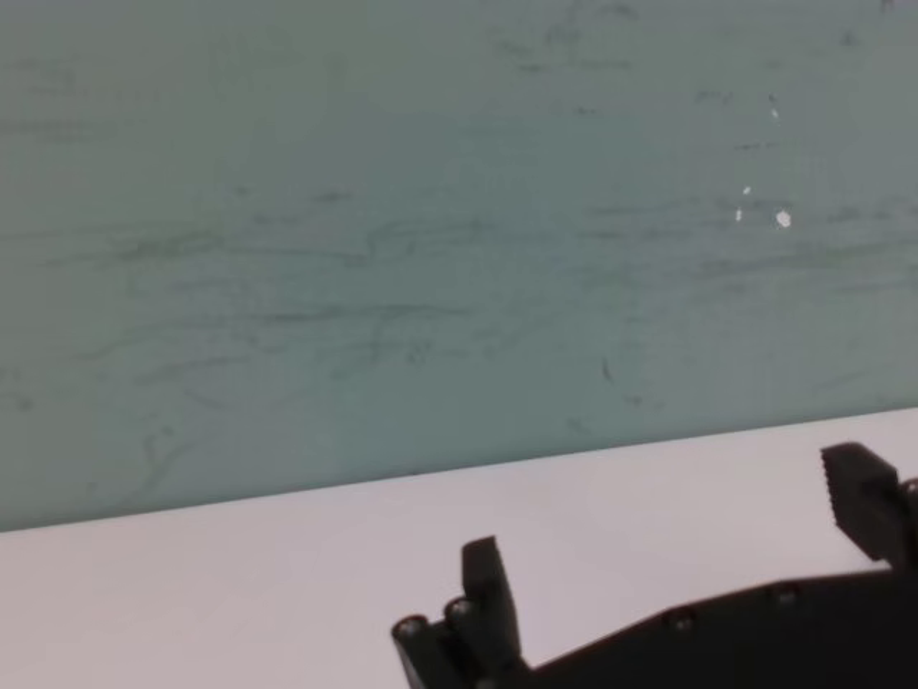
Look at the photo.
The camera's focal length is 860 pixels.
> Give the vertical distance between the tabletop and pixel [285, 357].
About 0.079 m.
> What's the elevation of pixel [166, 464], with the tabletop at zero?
About 0.025 m.
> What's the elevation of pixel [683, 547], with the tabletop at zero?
About 0.000 m.
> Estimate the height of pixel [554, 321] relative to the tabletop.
About 0.081 m.
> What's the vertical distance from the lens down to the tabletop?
About 0.203 m.
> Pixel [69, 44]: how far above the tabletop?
About 0.246 m.
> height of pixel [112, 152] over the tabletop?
About 0.194 m.
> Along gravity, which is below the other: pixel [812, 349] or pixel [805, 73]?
Pixel [812, 349].
